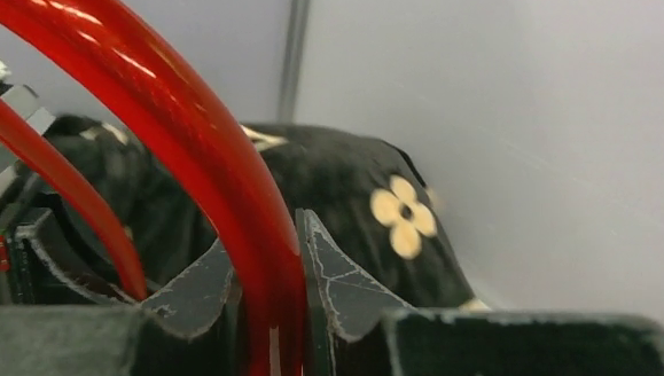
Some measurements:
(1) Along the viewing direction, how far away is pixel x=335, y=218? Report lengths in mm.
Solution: Maybe 605 millimetres.
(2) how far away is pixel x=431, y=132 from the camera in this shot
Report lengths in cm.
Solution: 80.7 centimetres, roughly.
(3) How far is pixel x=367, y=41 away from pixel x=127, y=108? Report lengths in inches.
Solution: They're about 32.0 inches apart.
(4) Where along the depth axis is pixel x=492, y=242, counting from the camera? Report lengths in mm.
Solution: It's roughly 790 millimetres from the lens.
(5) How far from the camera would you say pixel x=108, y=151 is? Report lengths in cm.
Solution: About 57.5 centimetres.
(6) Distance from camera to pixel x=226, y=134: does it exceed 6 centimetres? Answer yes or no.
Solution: Yes.
